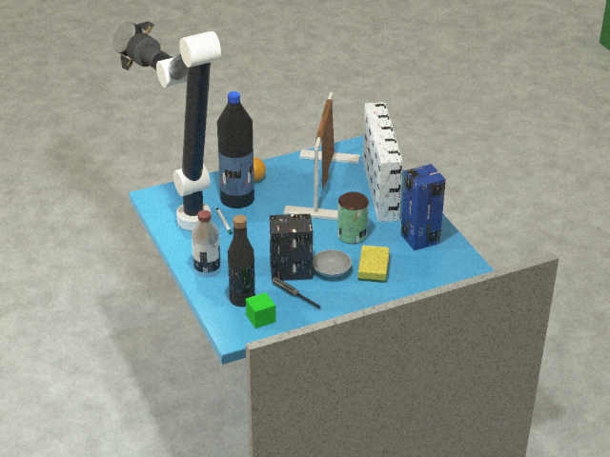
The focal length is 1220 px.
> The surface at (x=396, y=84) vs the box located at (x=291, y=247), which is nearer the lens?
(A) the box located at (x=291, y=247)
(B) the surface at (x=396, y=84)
A
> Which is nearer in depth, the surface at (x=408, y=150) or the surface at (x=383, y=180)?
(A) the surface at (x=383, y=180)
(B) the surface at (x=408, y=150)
A
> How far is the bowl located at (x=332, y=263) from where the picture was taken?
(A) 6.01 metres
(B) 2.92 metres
B
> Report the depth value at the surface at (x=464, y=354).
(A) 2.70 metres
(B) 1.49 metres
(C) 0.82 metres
A
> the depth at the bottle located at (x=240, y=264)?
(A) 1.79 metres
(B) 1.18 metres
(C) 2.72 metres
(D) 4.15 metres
C
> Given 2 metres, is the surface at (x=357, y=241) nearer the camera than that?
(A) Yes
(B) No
B
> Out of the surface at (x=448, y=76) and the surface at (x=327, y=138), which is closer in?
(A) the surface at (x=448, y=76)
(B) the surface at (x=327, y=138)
B
